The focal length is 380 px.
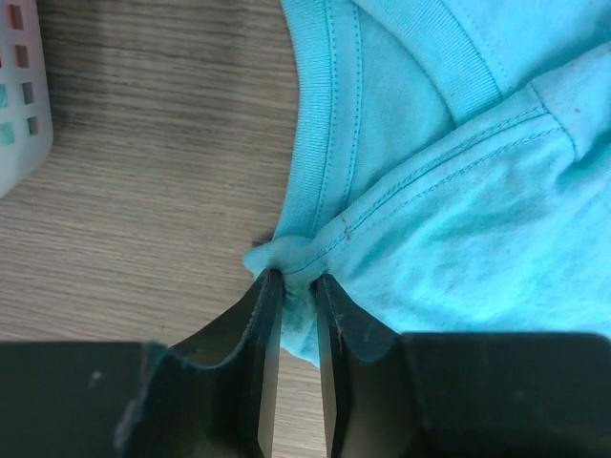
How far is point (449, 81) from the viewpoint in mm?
120

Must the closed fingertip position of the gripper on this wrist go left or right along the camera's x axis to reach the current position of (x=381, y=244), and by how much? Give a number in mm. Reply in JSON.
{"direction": "right", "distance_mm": 31}

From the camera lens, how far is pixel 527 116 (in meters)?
0.115

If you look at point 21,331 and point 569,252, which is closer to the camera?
point 569,252

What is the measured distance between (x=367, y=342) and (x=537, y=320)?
10.7 cm

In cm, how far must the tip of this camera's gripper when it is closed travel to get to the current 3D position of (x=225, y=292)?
3.5

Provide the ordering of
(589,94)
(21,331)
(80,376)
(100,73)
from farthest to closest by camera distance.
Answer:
(21,331), (100,73), (589,94), (80,376)

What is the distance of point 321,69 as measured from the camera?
0.407 feet

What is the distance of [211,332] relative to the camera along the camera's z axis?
0.081 metres

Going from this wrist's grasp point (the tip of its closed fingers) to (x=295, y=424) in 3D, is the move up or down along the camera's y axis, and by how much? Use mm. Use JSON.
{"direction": "down", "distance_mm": 79}

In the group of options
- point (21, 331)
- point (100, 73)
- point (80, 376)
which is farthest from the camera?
point (21, 331)

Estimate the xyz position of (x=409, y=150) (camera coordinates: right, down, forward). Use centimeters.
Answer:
(3.6, -2.8, 13.0)

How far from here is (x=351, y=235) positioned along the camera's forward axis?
0.448 feet

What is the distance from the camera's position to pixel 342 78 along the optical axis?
124mm

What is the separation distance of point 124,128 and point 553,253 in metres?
0.165

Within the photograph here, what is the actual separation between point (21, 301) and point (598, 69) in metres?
0.243

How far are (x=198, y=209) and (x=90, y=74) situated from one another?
0.200 ft

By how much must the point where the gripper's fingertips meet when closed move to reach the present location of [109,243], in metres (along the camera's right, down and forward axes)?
(-0.081, -0.013, 0.009)

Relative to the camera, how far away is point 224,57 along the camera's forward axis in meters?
0.127

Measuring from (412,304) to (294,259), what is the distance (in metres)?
0.050

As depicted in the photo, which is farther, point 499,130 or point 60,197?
point 60,197

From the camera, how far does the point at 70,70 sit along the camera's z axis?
0.133 m

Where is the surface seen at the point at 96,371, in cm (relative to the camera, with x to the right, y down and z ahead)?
(-1.8, 1.2, 3.2)

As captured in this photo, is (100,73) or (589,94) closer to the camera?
(589,94)

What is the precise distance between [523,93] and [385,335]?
0.296 feet

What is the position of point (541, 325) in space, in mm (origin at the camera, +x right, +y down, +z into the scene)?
(93, 38, 147)

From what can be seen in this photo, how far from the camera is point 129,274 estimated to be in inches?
6.44
